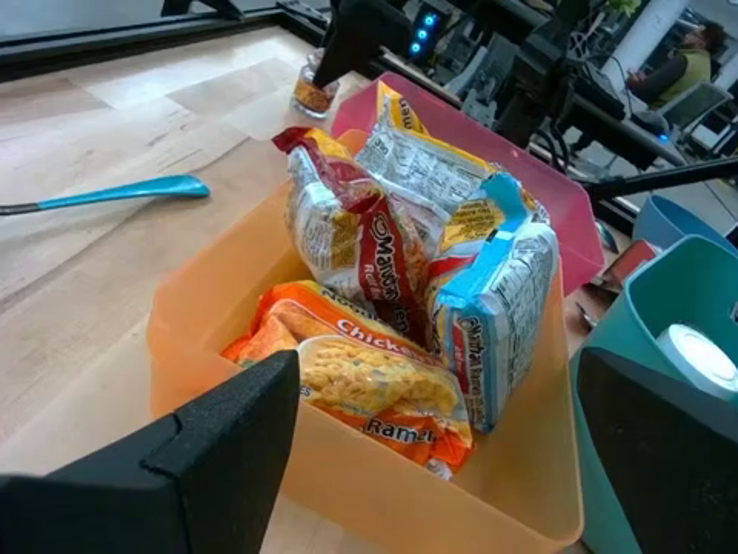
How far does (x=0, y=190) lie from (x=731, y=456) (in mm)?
335

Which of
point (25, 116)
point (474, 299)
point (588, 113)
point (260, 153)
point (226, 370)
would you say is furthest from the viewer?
point (588, 113)

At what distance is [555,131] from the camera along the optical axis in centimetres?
73.9

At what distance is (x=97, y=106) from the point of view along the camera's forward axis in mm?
373

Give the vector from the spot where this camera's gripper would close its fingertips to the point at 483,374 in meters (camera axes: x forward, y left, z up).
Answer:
(0.129, -0.040, -0.027)

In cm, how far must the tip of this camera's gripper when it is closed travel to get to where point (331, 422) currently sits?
8.0

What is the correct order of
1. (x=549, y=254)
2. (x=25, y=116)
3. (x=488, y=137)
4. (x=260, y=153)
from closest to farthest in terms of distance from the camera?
(x=549, y=254)
(x=25, y=116)
(x=260, y=153)
(x=488, y=137)

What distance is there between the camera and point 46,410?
0.674 ft

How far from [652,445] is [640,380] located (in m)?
0.011

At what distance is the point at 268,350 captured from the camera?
21.3 centimetres

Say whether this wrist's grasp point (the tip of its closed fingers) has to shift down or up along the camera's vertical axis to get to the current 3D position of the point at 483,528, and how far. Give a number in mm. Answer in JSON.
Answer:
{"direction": "down", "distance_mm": 74}

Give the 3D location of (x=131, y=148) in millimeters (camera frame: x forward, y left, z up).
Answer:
(355, 165, 89)

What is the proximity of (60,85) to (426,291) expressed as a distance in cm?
31.2

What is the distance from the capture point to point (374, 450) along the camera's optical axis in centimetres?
17.8

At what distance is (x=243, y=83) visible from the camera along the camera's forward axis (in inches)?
20.19

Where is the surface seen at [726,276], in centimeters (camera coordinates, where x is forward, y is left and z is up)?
(36.2, -27.2, 0.1)

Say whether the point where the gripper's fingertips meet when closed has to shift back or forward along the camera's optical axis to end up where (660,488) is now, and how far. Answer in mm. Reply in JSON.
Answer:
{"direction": "back", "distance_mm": 33}

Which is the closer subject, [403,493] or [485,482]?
[403,493]

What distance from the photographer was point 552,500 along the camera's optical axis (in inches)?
8.21

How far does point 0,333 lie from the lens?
0.220 meters

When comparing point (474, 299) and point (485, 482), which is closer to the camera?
point (474, 299)

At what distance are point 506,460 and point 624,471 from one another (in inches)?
7.72

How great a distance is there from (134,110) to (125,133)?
37 millimetres

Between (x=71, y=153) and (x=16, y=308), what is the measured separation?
0.134 m

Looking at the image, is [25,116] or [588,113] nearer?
[25,116]

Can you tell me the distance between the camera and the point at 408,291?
276mm

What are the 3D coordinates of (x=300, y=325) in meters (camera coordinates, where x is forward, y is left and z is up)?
(0.227, 0.031, -0.022)
